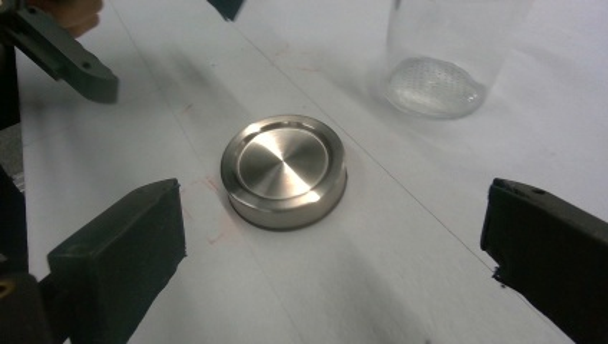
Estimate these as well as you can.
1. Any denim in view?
no
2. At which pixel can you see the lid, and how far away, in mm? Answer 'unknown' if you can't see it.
(x=284, y=171), 174 millimetres
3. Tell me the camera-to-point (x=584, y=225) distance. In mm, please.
64 millimetres
